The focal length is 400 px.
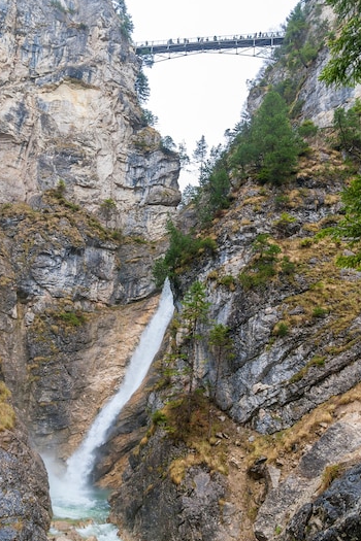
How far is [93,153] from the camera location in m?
49.0

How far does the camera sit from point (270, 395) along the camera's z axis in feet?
60.2

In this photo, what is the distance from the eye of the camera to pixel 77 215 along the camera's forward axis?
4345 cm

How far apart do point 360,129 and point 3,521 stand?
3137 cm

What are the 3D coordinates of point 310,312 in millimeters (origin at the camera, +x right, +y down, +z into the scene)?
(6373, 2081, 19936)

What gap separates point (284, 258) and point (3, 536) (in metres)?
18.2

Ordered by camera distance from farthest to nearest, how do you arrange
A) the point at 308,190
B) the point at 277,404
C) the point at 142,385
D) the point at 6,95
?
1. the point at 6,95
2. the point at 142,385
3. the point at 308,190
4. the point at 277,404

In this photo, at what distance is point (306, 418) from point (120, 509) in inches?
444

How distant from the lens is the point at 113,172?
164 feet

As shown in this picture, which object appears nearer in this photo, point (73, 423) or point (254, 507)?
point (254, 507)

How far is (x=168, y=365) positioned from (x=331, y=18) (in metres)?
44.1

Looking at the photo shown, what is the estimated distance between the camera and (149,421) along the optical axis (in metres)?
26.7

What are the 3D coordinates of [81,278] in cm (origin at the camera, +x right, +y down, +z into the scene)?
(-987, 84, 4012)

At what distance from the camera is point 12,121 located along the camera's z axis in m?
45.5

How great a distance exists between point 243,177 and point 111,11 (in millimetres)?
45404

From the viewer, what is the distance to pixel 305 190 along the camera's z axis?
27352mm

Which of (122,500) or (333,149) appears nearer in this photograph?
(122,500)

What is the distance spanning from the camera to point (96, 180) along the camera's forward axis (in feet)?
157

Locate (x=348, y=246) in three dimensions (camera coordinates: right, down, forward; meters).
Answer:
(3.72, -0.52, 9.15)

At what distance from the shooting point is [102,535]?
61.8 feet

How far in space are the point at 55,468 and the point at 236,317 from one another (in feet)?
58.3

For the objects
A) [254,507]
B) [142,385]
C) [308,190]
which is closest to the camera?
[254,507]
